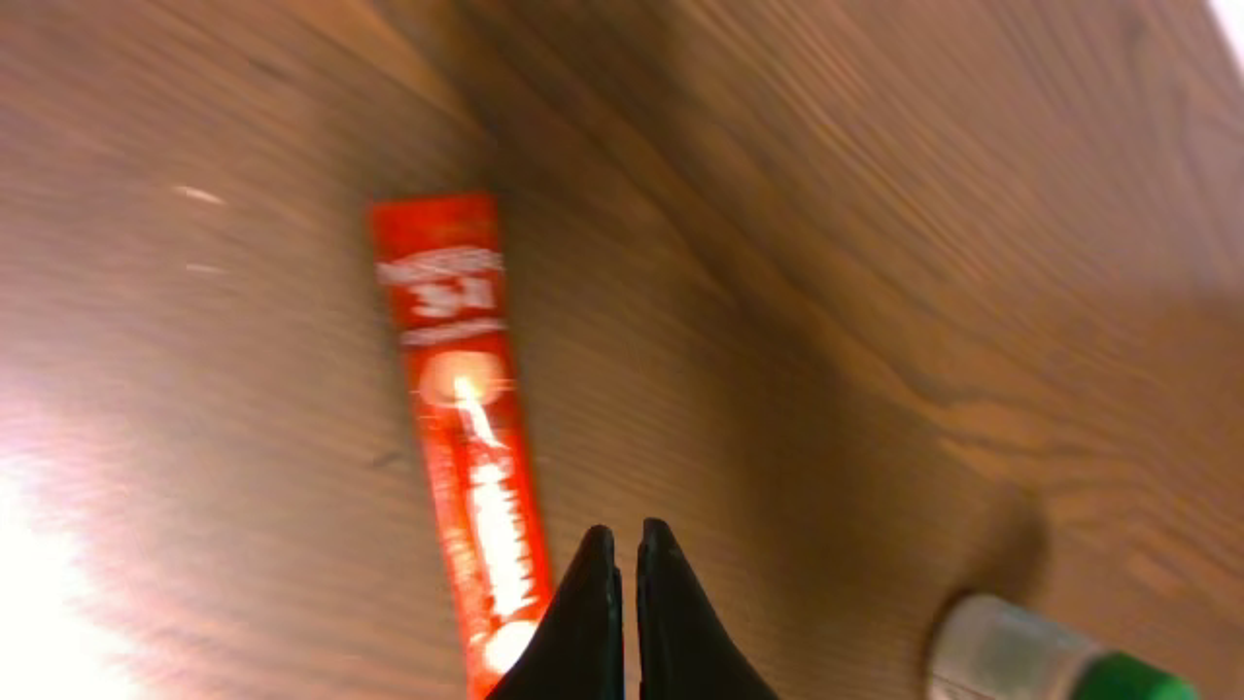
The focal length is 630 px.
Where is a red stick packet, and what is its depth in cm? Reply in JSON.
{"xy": [467, 467], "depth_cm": 18.3}
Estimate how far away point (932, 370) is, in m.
0.292
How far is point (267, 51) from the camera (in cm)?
15.5
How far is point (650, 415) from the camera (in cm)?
21.9
